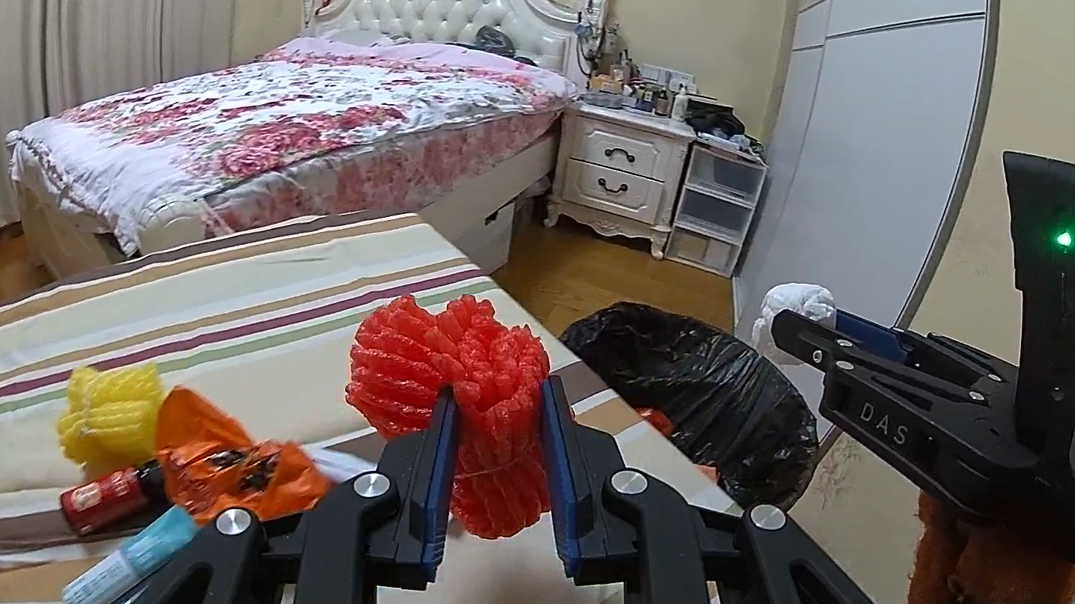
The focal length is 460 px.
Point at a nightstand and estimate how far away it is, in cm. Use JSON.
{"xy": [618, 180], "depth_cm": 180.0}
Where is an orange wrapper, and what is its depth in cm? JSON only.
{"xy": [215, 467], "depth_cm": 15.7}
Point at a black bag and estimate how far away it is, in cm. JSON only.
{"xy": [739, 416], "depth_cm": 42.5}
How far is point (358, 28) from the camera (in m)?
2.31
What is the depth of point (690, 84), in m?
1.88
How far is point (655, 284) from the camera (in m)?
1.71
